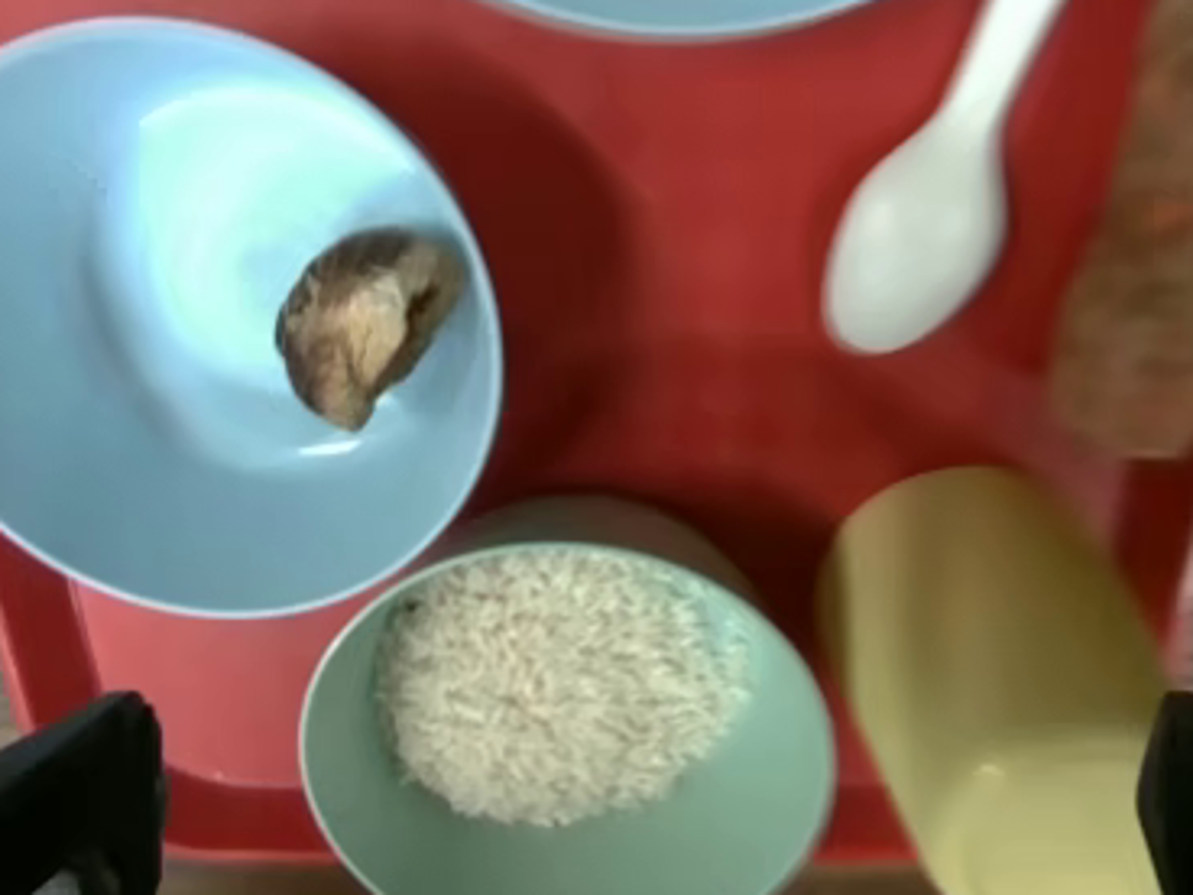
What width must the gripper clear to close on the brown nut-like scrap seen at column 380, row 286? The brown nut-like scrap seen at column 380, row 286: about 28 millimeters.
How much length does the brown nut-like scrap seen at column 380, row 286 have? It's about 41 millimeters long.
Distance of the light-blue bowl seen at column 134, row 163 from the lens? 229 millimeters.
